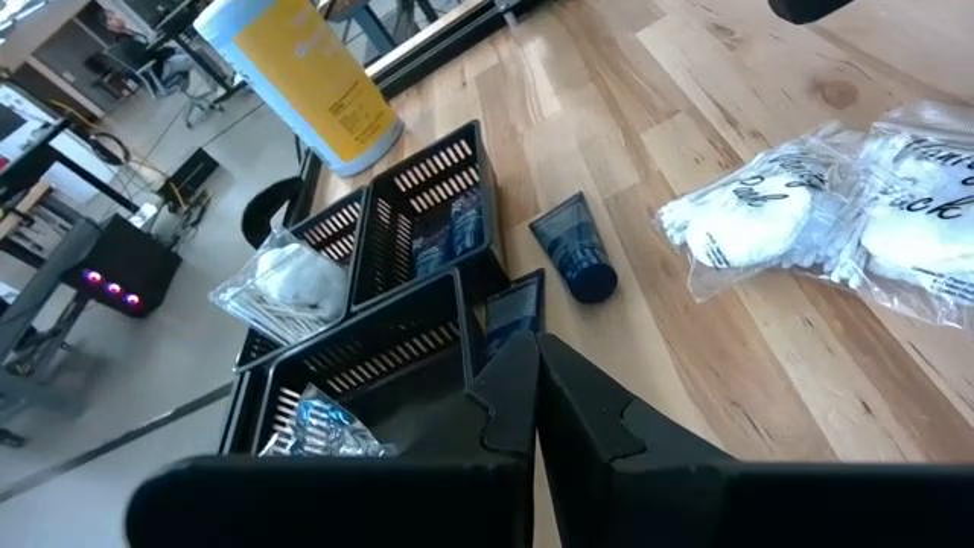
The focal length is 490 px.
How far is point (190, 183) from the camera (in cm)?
398.4
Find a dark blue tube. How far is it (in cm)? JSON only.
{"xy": [576, 250], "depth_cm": 29.8}
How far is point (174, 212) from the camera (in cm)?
375.8
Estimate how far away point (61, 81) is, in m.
4.324
